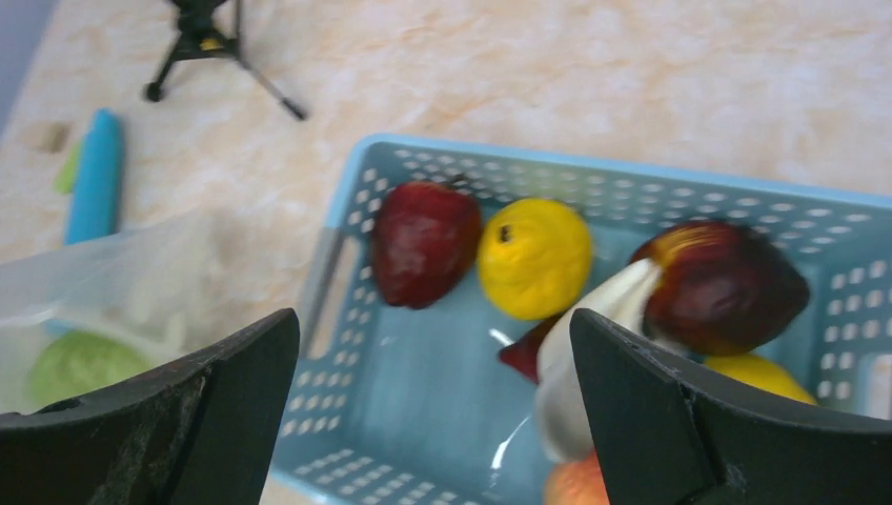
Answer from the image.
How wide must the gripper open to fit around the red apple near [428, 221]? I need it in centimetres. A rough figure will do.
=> 6 centimetres
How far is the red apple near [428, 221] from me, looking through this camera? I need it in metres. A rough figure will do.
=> 0.27 metres
